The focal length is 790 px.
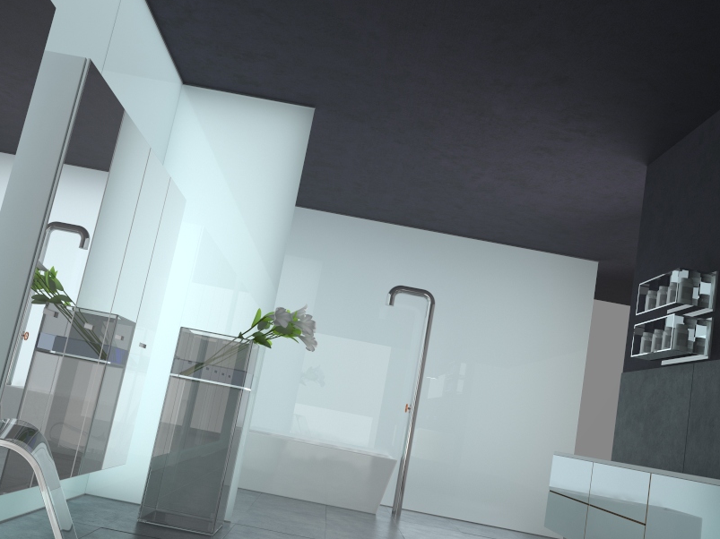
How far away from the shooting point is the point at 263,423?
10.6 meters

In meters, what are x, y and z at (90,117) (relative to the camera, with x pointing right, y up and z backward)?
(-1.42, 0.80, -4.14)

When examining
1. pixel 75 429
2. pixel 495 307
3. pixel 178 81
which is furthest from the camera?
pixel 495 307

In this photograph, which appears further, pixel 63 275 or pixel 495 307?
pixel 495 307

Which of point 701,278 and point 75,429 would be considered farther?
point 701,278

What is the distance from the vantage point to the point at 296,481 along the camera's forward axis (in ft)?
30.7

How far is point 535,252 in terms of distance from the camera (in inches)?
439

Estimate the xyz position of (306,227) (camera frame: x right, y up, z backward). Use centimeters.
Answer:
(-75, 58, -1111)

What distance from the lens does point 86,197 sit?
4.30 meters

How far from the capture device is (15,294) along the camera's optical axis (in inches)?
149

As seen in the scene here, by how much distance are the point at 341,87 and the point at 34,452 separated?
5488mm

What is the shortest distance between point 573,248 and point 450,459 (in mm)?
3272

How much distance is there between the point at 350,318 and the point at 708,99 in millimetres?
5997

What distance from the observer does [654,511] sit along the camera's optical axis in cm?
409

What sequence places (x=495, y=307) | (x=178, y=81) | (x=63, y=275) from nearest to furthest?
(x=63, y=275) → (x=178, y=81) → (x=495, y=307)

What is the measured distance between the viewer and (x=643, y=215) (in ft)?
23.8

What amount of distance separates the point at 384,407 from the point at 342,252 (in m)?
2.19

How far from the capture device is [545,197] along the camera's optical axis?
8.82m

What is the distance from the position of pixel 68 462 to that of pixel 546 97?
4.41m

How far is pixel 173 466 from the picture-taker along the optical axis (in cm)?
600

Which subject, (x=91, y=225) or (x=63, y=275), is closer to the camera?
(x=63, y=275)

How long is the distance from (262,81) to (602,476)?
4315 mm

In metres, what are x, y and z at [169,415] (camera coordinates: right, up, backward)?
(-1.46, -1.12, -6.07)
